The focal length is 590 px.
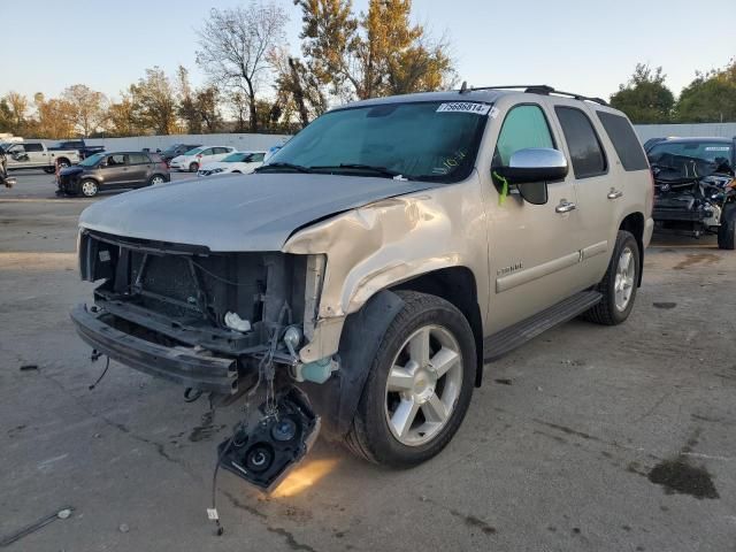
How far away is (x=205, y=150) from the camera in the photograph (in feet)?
114

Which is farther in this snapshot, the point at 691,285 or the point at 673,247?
the point at 673,247

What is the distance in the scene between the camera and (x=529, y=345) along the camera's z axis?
4914mm

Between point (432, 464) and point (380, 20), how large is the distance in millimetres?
40992

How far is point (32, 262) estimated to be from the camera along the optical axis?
8.66 metres

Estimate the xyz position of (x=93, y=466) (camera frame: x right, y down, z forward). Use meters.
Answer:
(-1.44, 1.00, 3.11)

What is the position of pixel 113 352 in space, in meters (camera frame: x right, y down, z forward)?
(-1.26, 0.38, 2.92)

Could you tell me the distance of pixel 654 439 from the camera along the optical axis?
3.31 m

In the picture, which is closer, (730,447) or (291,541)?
(291,541)

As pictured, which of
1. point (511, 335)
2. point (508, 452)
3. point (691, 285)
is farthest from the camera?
point (691, 285)

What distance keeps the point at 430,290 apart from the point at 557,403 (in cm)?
125

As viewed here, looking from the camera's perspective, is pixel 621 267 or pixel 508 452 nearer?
pixel 508 452

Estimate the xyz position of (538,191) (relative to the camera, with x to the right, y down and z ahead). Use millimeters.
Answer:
(1049, -519, 3633)

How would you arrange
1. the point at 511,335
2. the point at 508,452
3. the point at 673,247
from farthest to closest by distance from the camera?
the point at 673,247
the point at 511,335
the point at 508,452

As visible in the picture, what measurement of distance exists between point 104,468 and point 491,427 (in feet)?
7.03

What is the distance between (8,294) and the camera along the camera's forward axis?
6719mm

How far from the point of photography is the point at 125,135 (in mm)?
69438

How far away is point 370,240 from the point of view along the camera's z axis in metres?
2.62

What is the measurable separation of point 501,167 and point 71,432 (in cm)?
294

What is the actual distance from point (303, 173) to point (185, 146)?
4285cm

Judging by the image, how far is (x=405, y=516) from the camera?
265 cm

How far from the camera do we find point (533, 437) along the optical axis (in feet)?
11.0

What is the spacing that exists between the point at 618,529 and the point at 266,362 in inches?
65.4
